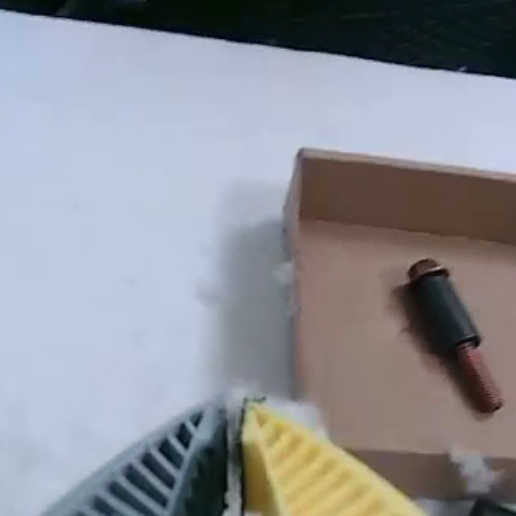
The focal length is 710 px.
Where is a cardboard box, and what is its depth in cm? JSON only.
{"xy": [366, 215], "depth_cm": 35.9}
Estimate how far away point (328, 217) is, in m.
0.361
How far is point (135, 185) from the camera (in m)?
0.364
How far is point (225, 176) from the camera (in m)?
0.381
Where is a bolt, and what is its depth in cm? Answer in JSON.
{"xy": [443, 312], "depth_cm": 31.3}
